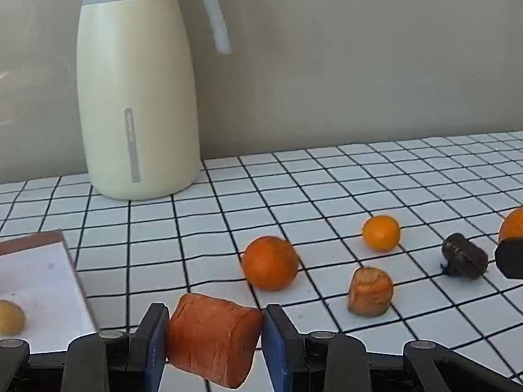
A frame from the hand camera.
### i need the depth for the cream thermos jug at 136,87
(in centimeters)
43.9 centimeters.

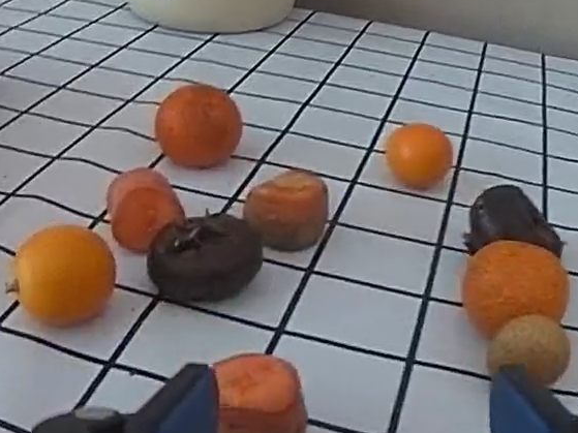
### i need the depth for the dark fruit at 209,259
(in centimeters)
26.6 centimeters.

